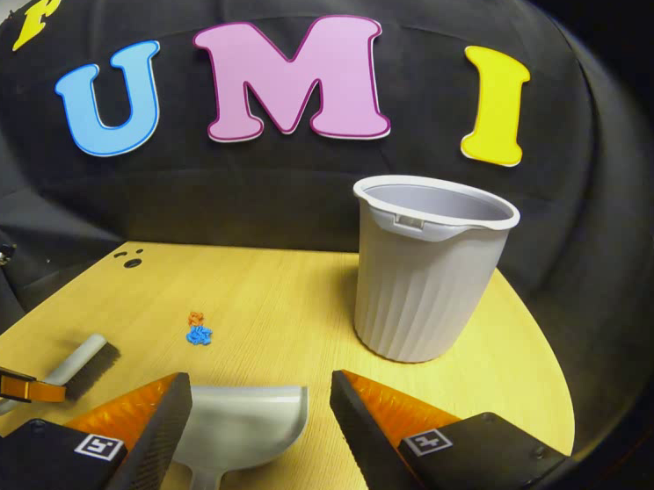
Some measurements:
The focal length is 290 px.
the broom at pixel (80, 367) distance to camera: 9.8 in.
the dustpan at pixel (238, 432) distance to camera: 9.6 in.
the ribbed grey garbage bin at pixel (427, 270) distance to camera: 11.2 in.
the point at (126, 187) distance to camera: 21.5 in.
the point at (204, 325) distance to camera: 16.8 in.
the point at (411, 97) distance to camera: 17.7 in.
